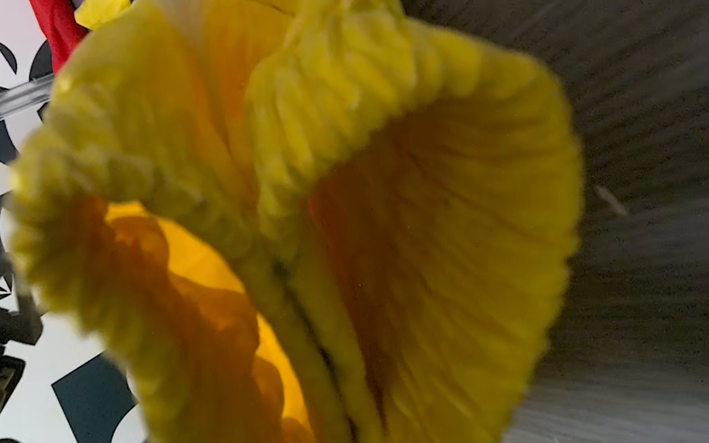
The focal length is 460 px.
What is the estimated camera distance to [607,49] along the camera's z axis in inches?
2.95

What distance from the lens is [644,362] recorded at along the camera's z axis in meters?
0.10

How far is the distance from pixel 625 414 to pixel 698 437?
0.047ft

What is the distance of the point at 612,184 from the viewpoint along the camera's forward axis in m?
0.09

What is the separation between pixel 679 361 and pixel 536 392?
48mm

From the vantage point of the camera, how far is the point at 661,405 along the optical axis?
106 mm

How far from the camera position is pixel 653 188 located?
0.08 meters

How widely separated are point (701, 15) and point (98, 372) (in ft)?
3.03

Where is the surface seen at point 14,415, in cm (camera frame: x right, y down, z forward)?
(-56.4, 29.8, 73.1)

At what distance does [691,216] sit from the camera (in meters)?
0.08

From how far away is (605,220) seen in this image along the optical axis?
93 mm

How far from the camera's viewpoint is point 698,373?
9.5 cm

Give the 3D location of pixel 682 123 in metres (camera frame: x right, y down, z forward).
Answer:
(0.048, -0.014, 0.073)

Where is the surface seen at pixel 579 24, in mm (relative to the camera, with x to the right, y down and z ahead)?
(36, -30, 76)

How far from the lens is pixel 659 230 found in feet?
0.28
